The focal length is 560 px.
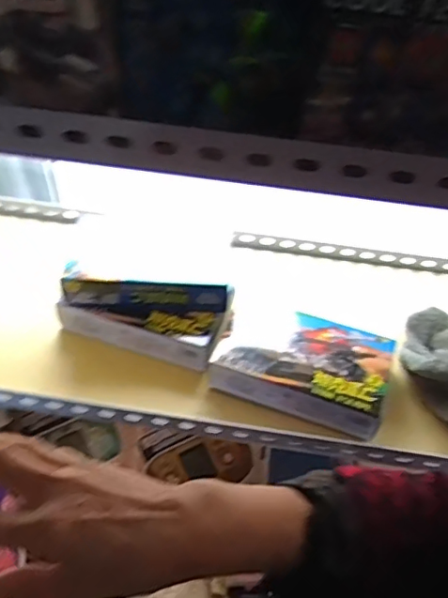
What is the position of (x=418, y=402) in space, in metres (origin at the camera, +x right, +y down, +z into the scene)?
(0.192, 0.102, 0.549)

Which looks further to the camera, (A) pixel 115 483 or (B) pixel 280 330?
(B) pixel 280 330

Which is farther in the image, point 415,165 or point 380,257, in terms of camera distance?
point 380,257

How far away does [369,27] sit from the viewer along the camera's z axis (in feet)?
0.740

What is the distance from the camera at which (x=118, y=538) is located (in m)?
0.288

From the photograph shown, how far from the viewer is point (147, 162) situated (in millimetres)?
303

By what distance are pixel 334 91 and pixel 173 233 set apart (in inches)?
18.40

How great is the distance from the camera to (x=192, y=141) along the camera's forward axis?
0.959 ft

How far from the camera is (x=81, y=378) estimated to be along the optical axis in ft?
1.856

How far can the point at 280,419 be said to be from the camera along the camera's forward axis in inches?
21.54

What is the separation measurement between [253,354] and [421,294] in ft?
0.927

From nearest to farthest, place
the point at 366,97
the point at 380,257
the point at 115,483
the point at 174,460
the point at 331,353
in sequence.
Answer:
the point at 366,97, the point at 115,483, the point at 331,353, the point at 380,257, the point at 174,460

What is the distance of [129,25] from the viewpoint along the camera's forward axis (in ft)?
0.864

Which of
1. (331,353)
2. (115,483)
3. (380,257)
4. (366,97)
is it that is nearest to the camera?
(366,97)

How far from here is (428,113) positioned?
254mm

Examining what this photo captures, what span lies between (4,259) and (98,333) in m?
0.206

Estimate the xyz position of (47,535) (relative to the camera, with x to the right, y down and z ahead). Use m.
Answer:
(-0.085, 0.115, 0.281)

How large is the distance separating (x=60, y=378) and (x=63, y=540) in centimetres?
29.5

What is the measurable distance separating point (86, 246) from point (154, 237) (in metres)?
0.087

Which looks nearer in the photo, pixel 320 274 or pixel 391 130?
pixel 391 130

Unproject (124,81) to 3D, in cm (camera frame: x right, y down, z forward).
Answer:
(-5.1, -11.1, 28.3)

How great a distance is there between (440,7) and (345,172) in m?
0.091

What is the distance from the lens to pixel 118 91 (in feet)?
0.937
